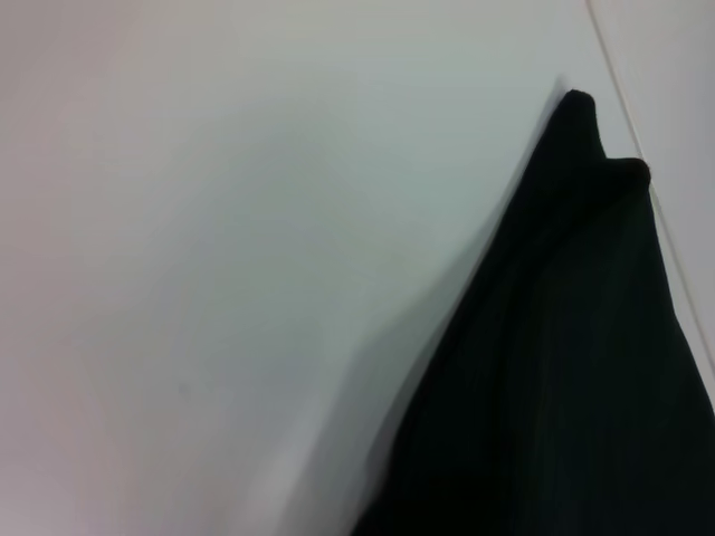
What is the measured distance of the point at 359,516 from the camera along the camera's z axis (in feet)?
0.625

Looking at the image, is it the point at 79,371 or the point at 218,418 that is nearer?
the point at 79,371

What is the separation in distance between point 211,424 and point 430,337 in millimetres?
86

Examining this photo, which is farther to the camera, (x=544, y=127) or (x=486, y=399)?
(x=544, y=127)

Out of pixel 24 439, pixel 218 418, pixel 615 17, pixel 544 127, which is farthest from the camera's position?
pixel 615 17

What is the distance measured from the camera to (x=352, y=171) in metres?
0.191

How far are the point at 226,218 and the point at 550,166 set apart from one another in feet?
0.522

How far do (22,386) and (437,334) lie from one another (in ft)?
0.428

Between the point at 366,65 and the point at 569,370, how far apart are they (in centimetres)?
13.3

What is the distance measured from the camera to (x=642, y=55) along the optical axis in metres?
0.368

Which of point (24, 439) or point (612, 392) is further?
point (612, 392)

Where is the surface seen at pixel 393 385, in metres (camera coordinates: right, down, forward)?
(0.013, 0.034, 0.203)

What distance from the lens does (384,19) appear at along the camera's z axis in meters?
0.203

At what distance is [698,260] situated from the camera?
437 millimetres

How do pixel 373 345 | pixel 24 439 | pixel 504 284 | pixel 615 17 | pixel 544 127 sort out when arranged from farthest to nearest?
1. pixel 615 17
2. pixel 544 127
3. pixel 504 284
4. pixel 373 345
5. pixel 24 439

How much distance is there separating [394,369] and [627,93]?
0.745 feet

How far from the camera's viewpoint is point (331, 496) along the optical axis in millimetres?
182

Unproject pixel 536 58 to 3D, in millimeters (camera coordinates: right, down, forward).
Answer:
(75, -86, 276)

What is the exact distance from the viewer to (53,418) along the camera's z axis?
0.418ft

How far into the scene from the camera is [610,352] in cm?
28.3

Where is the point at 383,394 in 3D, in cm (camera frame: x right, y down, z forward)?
(1.0, 3.6, 19.9)

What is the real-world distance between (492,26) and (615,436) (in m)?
0.176

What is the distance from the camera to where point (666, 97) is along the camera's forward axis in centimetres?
39.6
